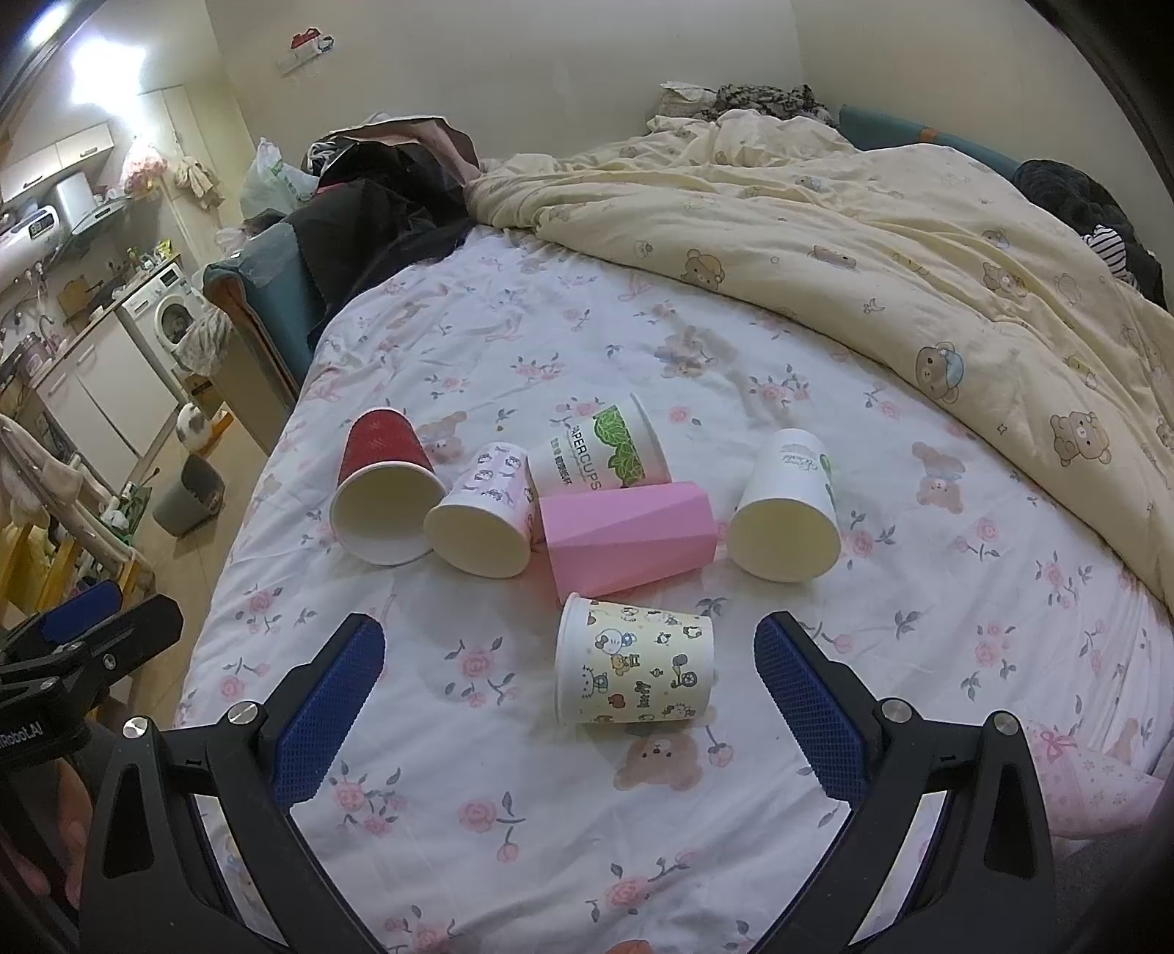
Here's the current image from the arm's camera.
What's the grasp width for the white cup @ column 483, row 525?
Answer: 2.3 in
Give the depth of the cartoon-print cup @ column 625, row 664 relative to the camera.
Answer: 7.4 in
what is distance between the white cup @ column 483, row 525 and the cartoon-print cup @ column 625, row 664
Answer: 4.8 in
